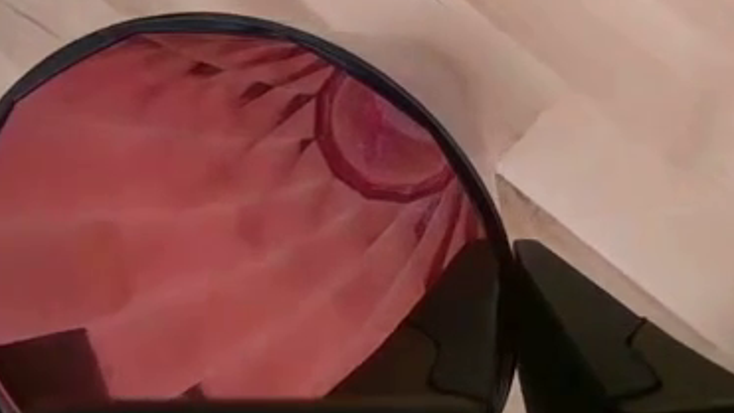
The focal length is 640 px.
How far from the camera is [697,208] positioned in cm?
24.9

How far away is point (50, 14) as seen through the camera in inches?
10.84

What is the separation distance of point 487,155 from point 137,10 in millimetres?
153

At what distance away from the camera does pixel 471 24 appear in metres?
0.245

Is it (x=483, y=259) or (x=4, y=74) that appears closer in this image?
(x=483, y=259)

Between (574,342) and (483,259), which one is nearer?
(574,342)

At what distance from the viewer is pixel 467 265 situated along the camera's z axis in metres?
0.094

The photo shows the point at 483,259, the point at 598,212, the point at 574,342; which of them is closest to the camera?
the point at 574,342

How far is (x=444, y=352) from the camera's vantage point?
0.224 ft

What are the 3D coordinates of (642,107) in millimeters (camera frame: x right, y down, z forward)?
(109, -39, 242)

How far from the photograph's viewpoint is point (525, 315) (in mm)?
95

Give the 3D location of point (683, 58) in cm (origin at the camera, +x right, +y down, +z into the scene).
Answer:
(12.3, -5.8, 23.3)

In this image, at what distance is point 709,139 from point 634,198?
38 mm

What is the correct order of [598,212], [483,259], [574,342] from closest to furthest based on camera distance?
[574,342] < [483,259] < [598,212]

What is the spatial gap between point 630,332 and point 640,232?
20.3 centimetres

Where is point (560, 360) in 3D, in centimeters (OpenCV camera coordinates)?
(2.4, 1.9, 7.8)

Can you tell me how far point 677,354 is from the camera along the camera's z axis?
0.214ft

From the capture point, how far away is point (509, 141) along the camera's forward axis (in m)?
0.255

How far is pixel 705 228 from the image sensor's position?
0.250 metres

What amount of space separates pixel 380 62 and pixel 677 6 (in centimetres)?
11.8

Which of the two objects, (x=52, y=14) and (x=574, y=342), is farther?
(x=52, y=14)
